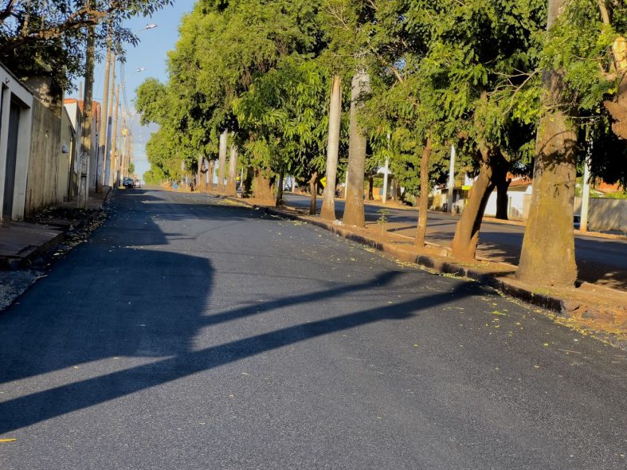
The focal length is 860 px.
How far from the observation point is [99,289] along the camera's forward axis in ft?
35.3

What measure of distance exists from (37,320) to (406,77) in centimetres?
1373

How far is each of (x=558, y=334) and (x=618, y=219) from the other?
150 ft

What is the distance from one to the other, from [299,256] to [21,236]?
528 cm

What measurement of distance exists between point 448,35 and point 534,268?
16.3 ft

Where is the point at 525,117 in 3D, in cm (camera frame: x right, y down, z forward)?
(287, -159, 1166)

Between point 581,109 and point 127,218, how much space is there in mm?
16807

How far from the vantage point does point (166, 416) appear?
540 centimetres

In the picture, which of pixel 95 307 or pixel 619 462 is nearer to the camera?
pixel 619 462

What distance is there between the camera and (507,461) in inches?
195

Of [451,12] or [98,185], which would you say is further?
[98,185]

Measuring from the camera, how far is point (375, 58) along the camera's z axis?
67.3ft

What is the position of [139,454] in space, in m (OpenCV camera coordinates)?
(-0.95, 1.20, 4.67)

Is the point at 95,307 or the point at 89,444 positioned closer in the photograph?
the point at 89,444

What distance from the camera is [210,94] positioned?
1701 inches

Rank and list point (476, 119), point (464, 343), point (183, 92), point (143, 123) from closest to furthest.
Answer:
1. point (464, 343)
2. point (476, 119)
3. point (183, 92)
4. point (143, 123)

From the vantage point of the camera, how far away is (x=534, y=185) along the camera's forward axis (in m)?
14.7

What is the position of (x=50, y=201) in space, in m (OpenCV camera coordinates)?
(-8.96, -1.15, 29.18)

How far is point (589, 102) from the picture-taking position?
1100cm

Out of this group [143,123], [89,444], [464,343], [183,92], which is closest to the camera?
[89,444]

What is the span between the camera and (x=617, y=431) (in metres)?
5.81

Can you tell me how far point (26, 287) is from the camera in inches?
418

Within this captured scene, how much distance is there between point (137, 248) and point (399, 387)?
1059 cm
